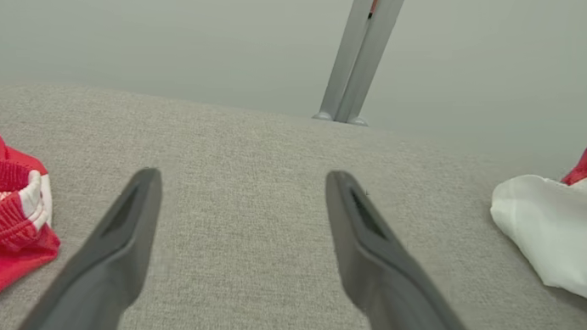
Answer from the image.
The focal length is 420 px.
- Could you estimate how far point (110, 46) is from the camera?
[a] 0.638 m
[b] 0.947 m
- a
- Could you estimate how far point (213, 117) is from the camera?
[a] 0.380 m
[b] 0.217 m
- a
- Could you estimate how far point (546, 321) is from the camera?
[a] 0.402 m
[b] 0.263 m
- b
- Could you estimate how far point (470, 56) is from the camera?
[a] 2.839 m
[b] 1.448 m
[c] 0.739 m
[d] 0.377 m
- c
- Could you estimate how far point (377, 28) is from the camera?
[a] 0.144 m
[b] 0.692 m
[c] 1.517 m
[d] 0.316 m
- b
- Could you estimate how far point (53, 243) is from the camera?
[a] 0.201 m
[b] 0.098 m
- a
